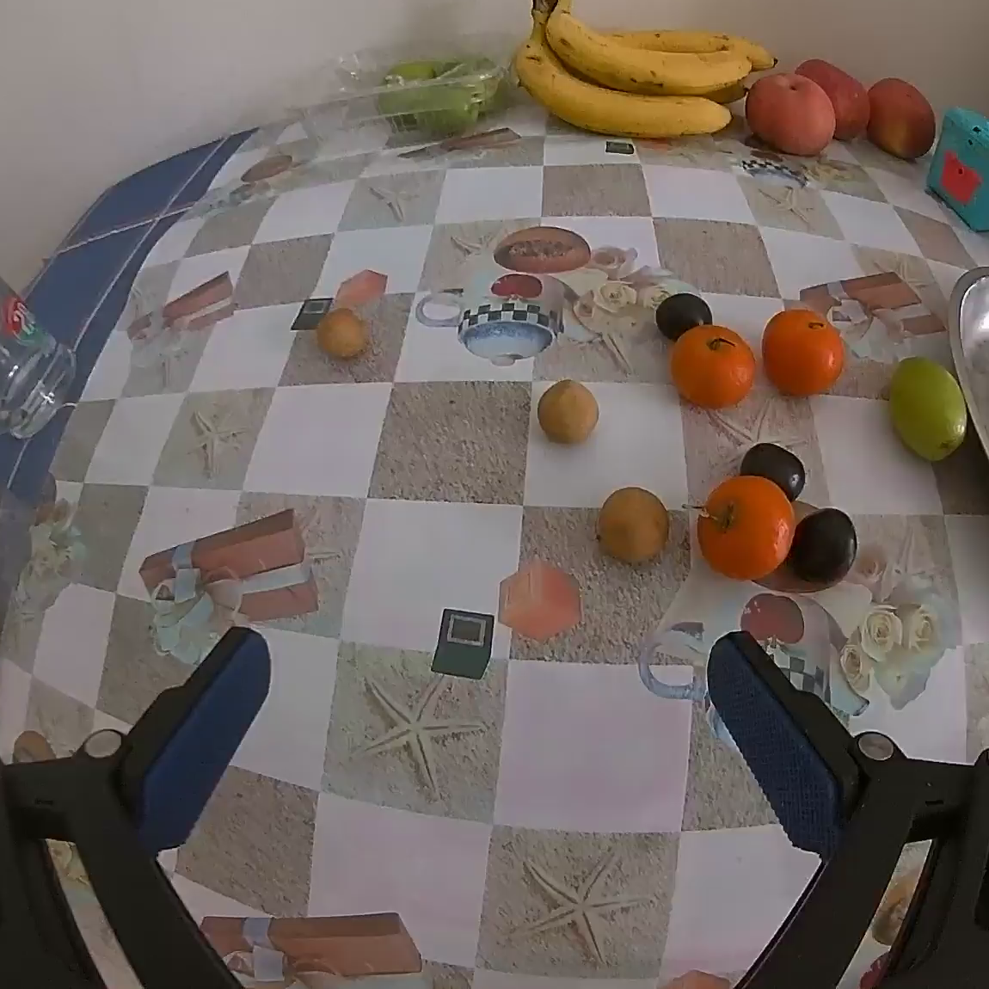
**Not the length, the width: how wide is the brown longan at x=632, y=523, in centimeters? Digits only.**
2.7

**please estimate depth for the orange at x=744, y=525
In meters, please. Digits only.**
0.162

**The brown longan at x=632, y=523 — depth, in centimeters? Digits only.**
18.1

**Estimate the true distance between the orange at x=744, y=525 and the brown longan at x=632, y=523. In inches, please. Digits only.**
1.6

